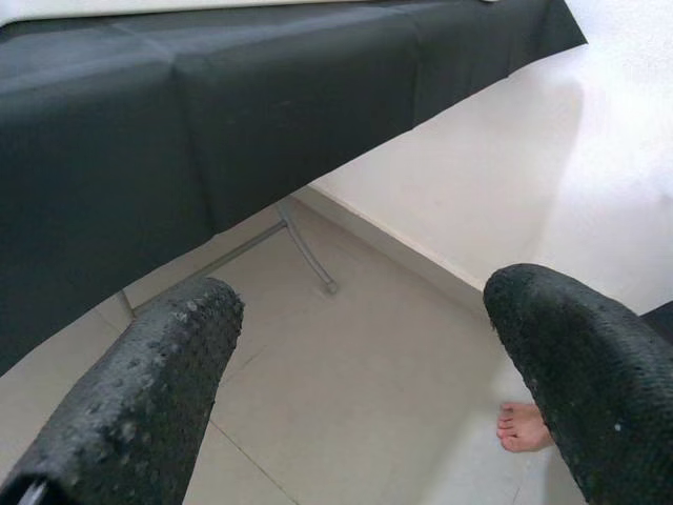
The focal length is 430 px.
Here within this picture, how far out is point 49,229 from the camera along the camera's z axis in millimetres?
177

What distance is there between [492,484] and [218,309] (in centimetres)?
86.5

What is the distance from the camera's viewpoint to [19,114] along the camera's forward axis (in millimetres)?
155

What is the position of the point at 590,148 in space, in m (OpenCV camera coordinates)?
(0.402, -0.164, 0.679)

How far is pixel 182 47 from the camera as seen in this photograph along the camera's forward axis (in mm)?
207

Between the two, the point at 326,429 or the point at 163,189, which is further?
the point at 326,429

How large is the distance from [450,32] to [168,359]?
15.96 inches

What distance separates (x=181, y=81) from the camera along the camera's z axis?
20.1 centimetres

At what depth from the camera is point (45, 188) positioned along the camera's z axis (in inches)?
6.67

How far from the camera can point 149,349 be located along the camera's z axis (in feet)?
0.213

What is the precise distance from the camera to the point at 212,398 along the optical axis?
0.086 m

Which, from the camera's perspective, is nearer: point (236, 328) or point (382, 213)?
point (236, 328)

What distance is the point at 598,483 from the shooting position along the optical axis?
0.066m

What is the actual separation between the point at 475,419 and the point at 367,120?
28.32 inches

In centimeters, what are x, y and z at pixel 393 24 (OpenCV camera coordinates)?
(4.1, -16.9, 31.9)

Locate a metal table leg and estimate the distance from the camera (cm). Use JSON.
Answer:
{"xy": [306, 247], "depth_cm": 101.9}

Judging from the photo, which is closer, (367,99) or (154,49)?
(154,49)

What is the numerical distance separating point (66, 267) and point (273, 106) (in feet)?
0.445
